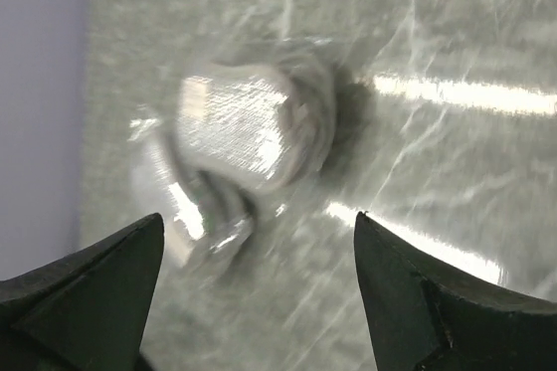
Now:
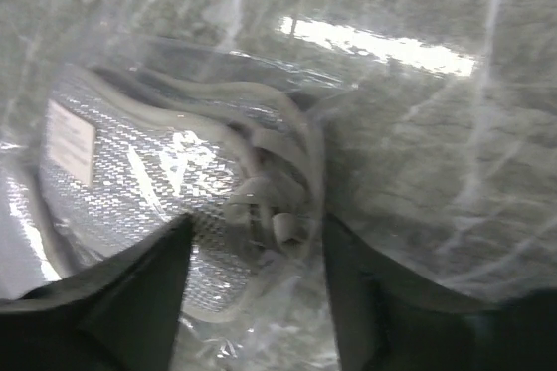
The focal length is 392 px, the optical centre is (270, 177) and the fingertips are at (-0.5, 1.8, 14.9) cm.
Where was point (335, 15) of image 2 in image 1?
[338, 10]
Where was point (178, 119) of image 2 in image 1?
[254, 68]
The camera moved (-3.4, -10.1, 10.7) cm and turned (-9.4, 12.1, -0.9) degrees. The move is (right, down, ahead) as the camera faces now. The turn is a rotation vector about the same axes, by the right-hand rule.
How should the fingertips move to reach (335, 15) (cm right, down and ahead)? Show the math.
Match in image 1: (338, 10)
Lens distortion: small
With the camera's turn undone = (338, 10) rotated by (9.4, -12.1, 0.9) degrees = (260, -69)
Disparity in y = -69 - 15 = -84 px
Pixels from centre = -69 - 177 = -246 px
Depth = (focal length * move down - pixels from centre * move ahead) / disparity = (392 * (-10.1) - (-246) * 10.7) / (-84) = (-3959.2 - (-2632.2)) / (-84) = -1327 / (-84) = 15.8 cm
Right of the camera = (x - centre x) * depth / focal length = (335 - 270) * 15.8 / 392 = 2.6 cm
Down from the camera = (y - centre y) * depth / focal length = (15 - 177) * 15.8 / 392 = -6.5 cm
From the fingertips = (right, down, depth) - fingertips = (2.6, -6.5, 15.8) - (-0.5, 1.8, 14.9) = (3.1, -8.3, 0.9) cm
Between the fingers? no
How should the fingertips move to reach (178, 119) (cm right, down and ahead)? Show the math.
Match in image 1: (254, 68)
Lens distortion: small
With the camera's turn undone = (254, 68) rotated by (9.4, -12.1, 0.9) degrees = (168, -11)
Disparity in y = -11 - 119 = -130 px
Pixels from centre = -11 - 177 = -188 px
Depth = (focal length * move down - pixels from centre * move ahead) / disparity = (392 * (-10.1) - (-188) * 10.7) / (-130) = (-3959.2 - (-2011.6)) / (-130) = -1947.6 / (-130) = 15.0 cm
Right of the camera = (x - centre x) * depth / focal length = (178 - 270) * 15.0 / 392 = -3.5 cm
Down from the camera = (y - centre y) * depth / focal length = (119 - 177) * 15.0 / 392 = -2.2 cm
From the fingertips = (right, down, depth) - fingertips = (-3.5, -2.2, 15.0) - (-0.5, 1.8, 14.9) = (-3.0, -4.0, 0.1) cm
Between the fingers? no
